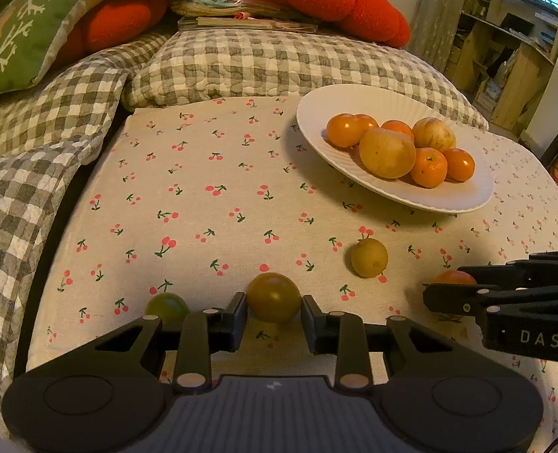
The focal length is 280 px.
Between pixel (240,305) and pixel (483,194), the one that lies farther from the camera is pixel (483,194).
Of the two, pixel (389,221) and pixel (361,73), the farther is pixel (361,73).
From where the picture was taken, pixel (469,42) is about 1.434 m away.
The estimated depth of pixel (75,181) from the camera is 0.214 m.
From the viewpoint of this photo, pixel (209,68) is 0.297 m away.
